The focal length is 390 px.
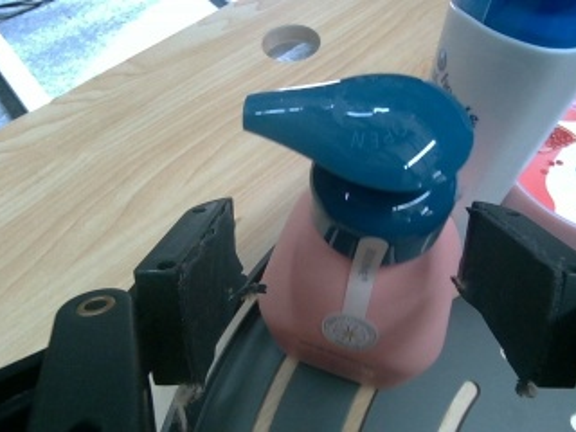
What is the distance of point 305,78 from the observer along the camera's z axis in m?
0.309

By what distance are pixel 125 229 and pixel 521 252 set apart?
22.9 cm

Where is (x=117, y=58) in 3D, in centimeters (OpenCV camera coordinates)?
(-55.5, -51.7, 131.8)

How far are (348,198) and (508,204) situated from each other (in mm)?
115

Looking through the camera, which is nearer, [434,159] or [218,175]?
[434,159]

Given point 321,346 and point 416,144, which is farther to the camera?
point 321,346

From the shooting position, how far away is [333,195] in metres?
0.088

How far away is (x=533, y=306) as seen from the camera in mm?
73

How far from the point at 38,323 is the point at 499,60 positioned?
251 millimetres

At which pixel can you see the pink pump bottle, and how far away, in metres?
[362,270], 0.105 metres

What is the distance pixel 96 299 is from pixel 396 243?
6.3cm

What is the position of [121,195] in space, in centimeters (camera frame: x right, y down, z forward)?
(-10.9, -1.4, 26.5)

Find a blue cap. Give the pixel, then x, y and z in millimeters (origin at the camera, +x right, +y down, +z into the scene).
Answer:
(549, 18), at (61, -46, 87)

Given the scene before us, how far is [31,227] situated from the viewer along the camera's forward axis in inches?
10.14

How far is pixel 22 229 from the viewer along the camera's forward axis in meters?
0.258

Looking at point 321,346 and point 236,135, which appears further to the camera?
point 236,135

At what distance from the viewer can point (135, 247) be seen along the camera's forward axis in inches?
9.59

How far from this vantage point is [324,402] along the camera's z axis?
0.188 m

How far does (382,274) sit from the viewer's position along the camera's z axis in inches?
4.25
